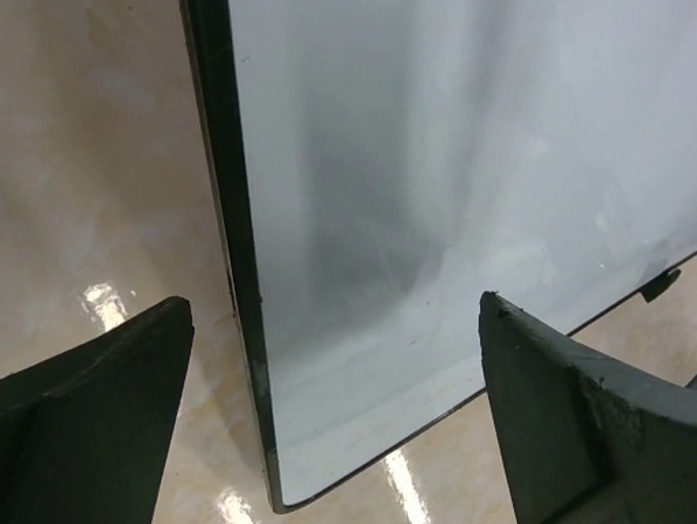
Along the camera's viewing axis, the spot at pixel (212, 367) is 9.8 inches out.
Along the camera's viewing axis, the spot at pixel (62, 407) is 3.3 inches out.
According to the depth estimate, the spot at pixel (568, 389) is 3.8 inches from the camera.
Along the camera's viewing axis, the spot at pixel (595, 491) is 3.5 inches out.
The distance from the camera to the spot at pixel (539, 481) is 4.3 inches.
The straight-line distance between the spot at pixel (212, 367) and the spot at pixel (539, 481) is 6.8 inches.
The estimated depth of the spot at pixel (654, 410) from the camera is 2.9 inches.
